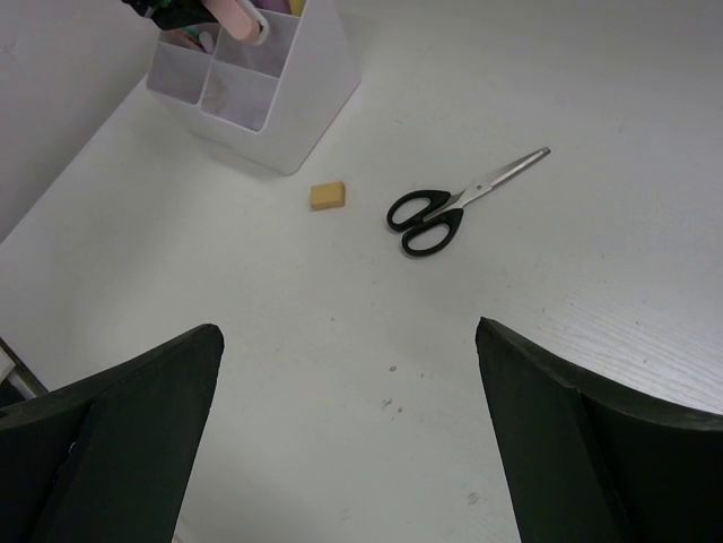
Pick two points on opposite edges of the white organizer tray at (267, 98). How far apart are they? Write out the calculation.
Physical size ≈ 20.5 cm
Opposite edges: (176, 114), (357, 74)
Size in pixels = √((357 - 176)² + (114 - 74)²) = 185 px
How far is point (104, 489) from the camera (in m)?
0.083
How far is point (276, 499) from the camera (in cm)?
34.6
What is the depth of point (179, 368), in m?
0.115
